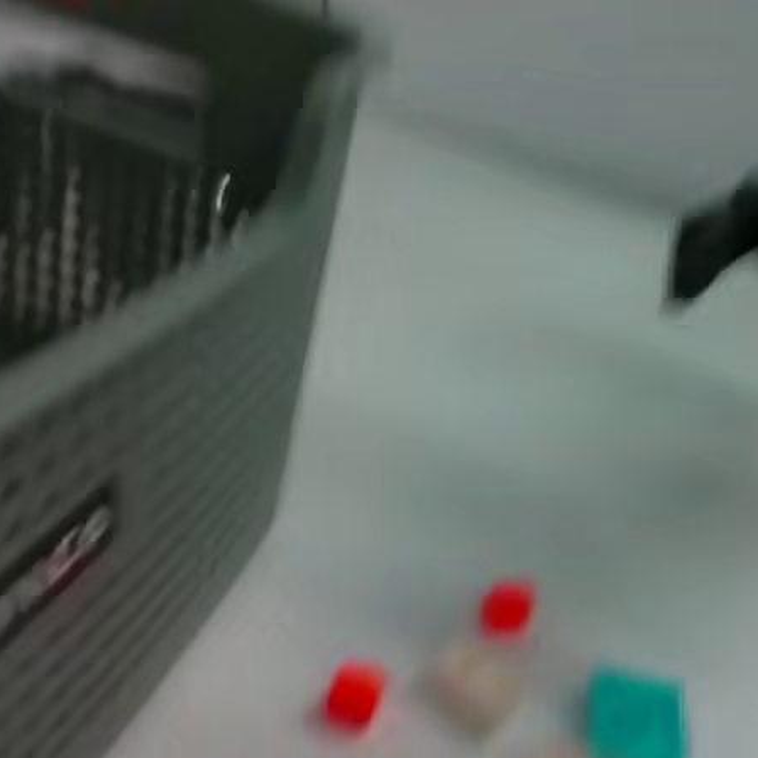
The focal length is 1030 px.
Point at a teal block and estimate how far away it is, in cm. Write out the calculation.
Pixel: (638, 728)
Edges: (587, 710), (687, 735)
Size in pixels = sqrt((687 - 587)^2 + (735 - 710)^2) = 103 px
Actual size: about 3.4 cm
Depth = focal length * actual size / size in pixels = 1030 * 3.4 / 103 = 34.0 cm
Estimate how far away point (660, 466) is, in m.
0.510
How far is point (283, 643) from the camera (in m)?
0.355
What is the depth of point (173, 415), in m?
0.254
